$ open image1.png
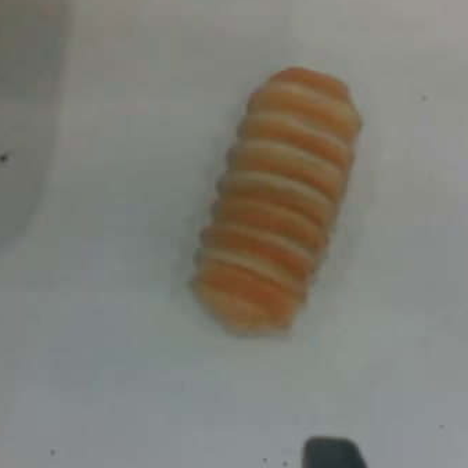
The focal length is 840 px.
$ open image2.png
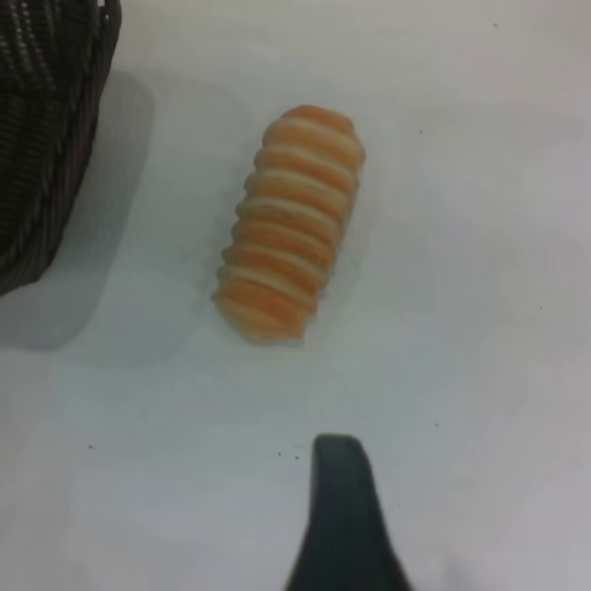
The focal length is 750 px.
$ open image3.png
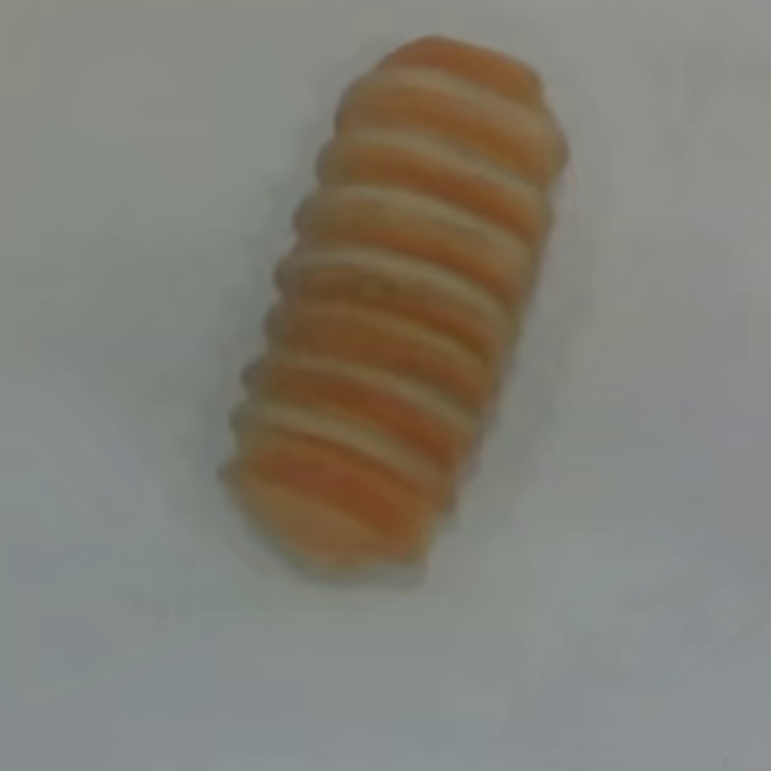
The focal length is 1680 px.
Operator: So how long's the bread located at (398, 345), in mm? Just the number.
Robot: 146
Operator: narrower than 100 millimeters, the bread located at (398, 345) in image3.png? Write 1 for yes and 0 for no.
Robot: 1
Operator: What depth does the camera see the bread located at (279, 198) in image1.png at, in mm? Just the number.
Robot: 418
